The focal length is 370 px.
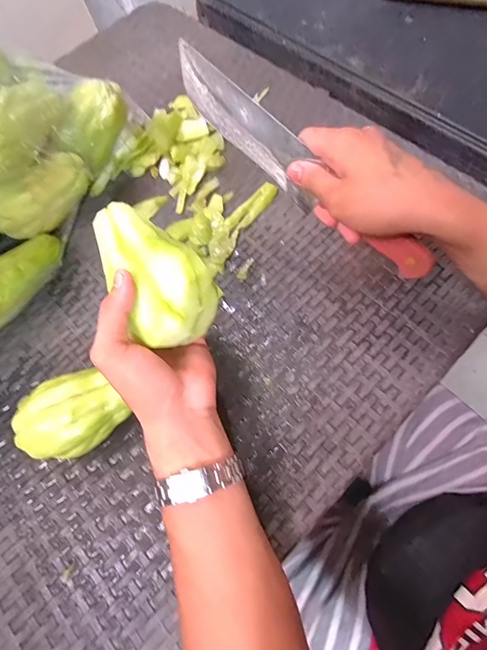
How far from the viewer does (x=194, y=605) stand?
0.256 metres

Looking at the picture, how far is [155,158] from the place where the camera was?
489 mm

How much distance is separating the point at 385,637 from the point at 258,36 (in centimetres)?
80.1

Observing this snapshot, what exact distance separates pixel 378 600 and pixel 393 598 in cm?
2.1

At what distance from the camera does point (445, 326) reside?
1.239ft

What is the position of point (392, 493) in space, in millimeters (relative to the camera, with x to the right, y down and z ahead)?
(199, 225, 495)

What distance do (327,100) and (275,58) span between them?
13.0cm

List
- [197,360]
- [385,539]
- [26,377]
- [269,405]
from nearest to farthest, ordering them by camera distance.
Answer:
1. [197,360]
2. [269,405]
3. [26,377]
4. [385,539]

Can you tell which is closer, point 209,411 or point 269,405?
point 209,411

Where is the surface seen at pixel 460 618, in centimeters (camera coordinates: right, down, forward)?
(18.8, 25.4, 32.1)

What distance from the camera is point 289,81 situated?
1.745 ft

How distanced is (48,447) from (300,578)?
33.4 centimetres

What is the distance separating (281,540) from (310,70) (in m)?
0.592

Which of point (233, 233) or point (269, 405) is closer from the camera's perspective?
point (269, 405)

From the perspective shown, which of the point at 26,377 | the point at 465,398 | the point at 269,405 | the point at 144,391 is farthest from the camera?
the point at 465,398

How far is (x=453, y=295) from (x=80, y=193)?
16.54 inches

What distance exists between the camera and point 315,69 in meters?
0.523

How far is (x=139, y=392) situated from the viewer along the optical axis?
269 mm

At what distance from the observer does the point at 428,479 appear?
47.9cm

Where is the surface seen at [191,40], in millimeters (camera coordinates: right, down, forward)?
(-81, -445, 581)

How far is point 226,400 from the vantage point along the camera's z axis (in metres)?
0.373

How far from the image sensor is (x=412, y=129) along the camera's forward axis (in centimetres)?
47.5

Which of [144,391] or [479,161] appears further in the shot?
[479,161]
